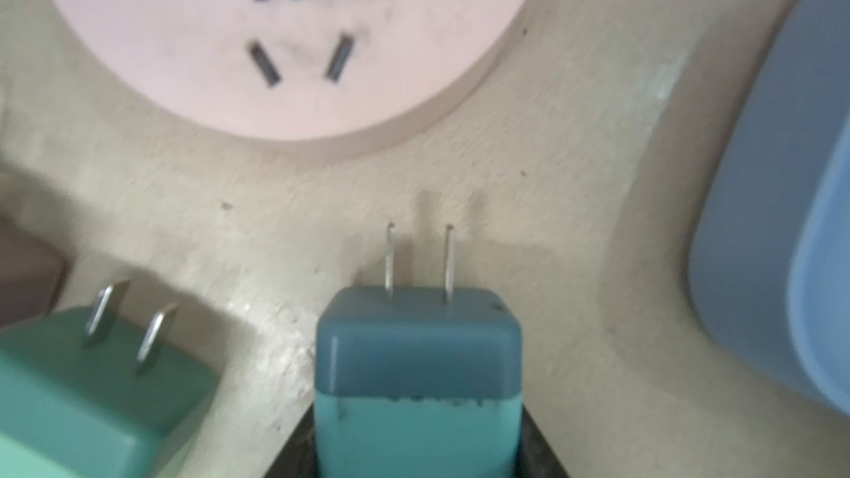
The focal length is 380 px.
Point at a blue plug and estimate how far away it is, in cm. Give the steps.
Pixel: (418, 352)
Endpoints: (316, 387), (520, 387)
Apparent size = 520 - 316 = 204 px
Real size ≈ 3.9 cm
Distance from the camera = focal length × real size / apparent size = 380 × 3.9 / 204 = 7.3 cm
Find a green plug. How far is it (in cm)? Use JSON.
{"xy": [83, 403], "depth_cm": 7.4}
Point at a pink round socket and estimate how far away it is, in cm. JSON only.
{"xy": [303, 13], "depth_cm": 6.7}
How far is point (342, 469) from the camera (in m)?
0.072
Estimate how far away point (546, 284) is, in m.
0.098
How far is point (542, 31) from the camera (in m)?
0.094
